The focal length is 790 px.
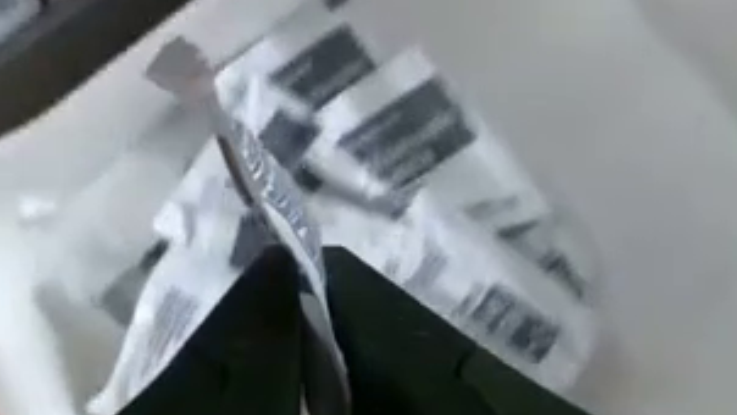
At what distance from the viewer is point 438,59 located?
21.4 cm

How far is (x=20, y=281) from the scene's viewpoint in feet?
0.652

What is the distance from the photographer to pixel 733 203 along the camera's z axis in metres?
0.216

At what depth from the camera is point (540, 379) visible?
19.1cm

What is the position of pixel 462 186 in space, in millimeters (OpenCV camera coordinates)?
(22, -6, 202)

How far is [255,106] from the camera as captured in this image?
198 millimetres

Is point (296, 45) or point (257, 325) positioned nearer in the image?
point (257, 325)

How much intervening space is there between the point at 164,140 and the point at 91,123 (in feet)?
0.104

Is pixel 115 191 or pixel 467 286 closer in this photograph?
pixel 467 286

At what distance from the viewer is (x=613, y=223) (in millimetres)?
215

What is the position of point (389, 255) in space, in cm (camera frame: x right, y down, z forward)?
(0.4, 1.1, 18.6)

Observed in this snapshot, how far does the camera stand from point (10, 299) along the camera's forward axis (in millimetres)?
191

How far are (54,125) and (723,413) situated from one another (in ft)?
0.534

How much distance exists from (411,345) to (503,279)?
0.399 ft

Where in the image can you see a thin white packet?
(257, 179)

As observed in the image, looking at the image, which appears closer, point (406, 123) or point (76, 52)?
point (76, 52)

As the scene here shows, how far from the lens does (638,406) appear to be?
0.205 meters

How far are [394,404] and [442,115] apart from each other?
0.145 m
